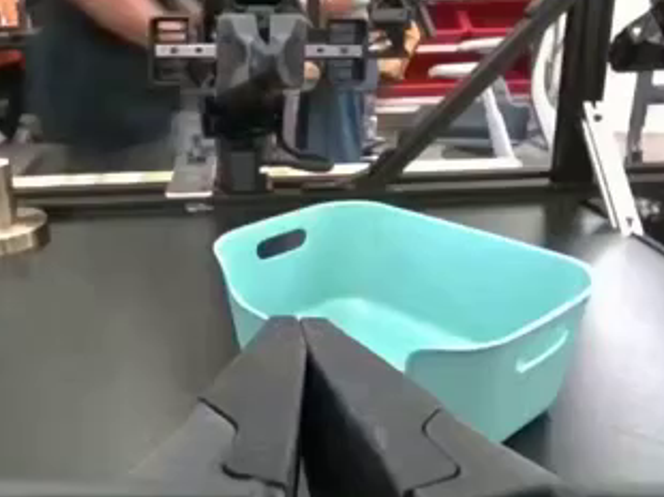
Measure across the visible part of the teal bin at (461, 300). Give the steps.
True size ≈ 23.6 cm
Edge pixels: (217, 244), (569, 361)
Size in the image = sqrt((569 - 217)^2 + (361 - 244)^2) = 371 px
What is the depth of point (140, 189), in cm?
91.3
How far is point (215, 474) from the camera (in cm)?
6.0
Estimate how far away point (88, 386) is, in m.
0.485
